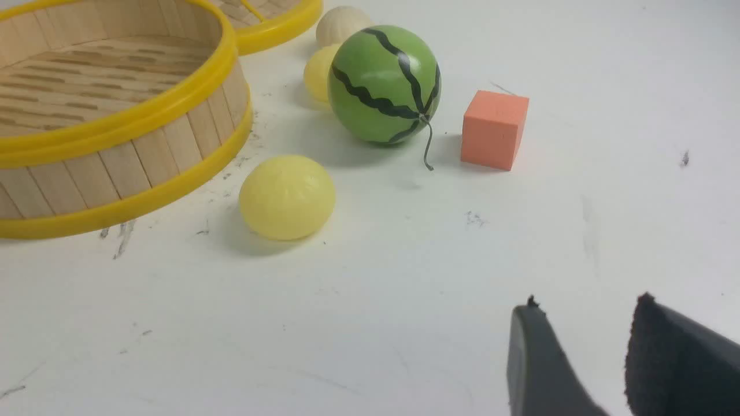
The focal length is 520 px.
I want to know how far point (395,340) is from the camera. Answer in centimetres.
About 25.2 centimeters from the camera.
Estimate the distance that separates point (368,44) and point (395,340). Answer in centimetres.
That's roughly 17.9 centimeters.
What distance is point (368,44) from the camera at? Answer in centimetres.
About 32.0 centimeters.
